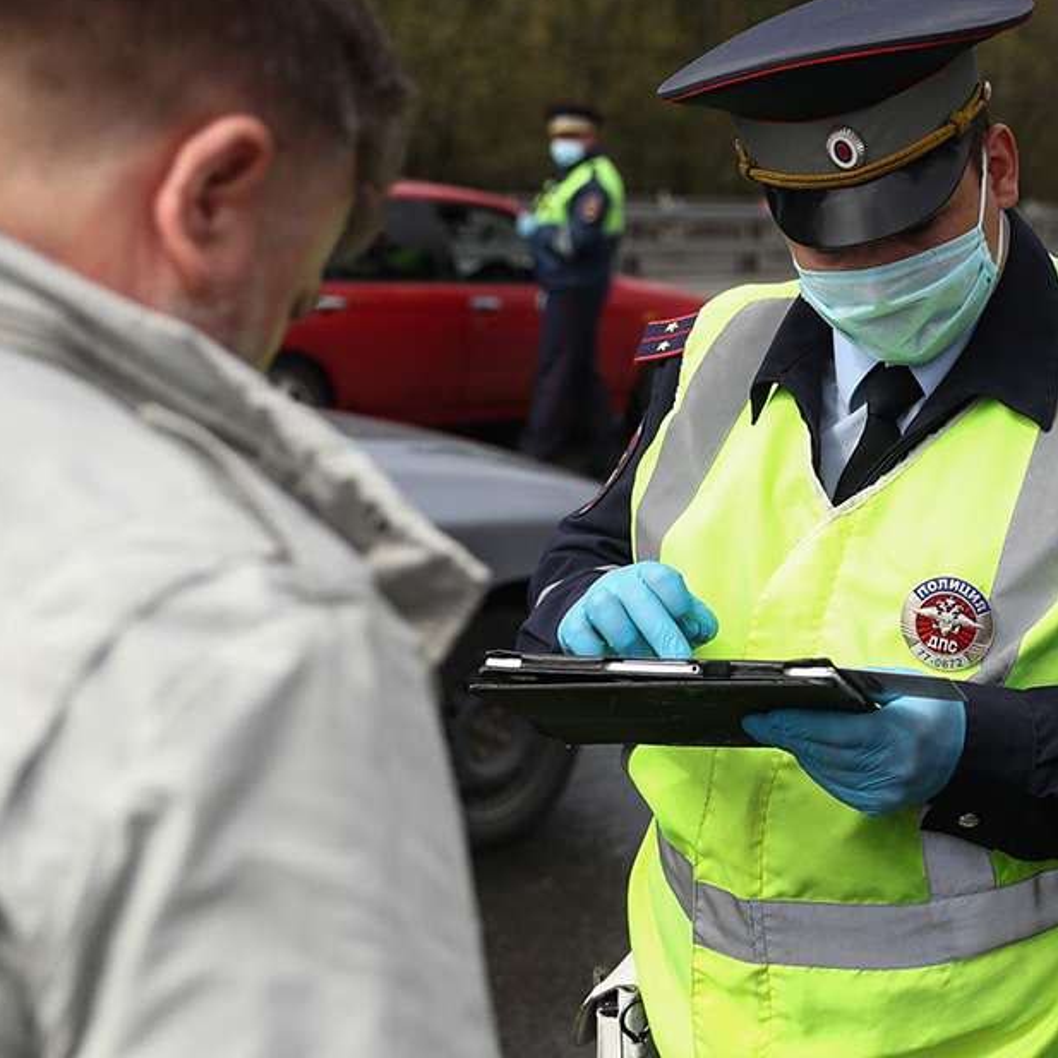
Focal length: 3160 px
Q: Is the peaked police cap near <858, 100> more than 0.41 meters wide, edge to edge?
A: Nope
Q: Between the peaked police cap near <858, 100> and the black clipboard near <678, 697>, what's the distance in m? Tell me briefly.
A: ~0.54 meters
Q: Please estimate the real-world length of the black clipboard, taking its longest visible dimension. Answer in m. Answer in a sentence.
A: I make the black clipboard about 0.31 meters.
Q: Which sits in front relative to the camera, the peaked police cap near <858, 100> or the black clipboard? Answer in a sentence.
A: The black clipboard is the nearer one.
Q: I want to know how far the blue latex glove near <873, 750> is from the police officer near <928, 558>. Answer in m. Answer in a sentence.
A: My estimate is 0.15 meters.
Q: how far away is the blue latex glove near <873, 750> from the camera in this shot
Answer in m. Tell me briefly.
A: About 2.09 meters.
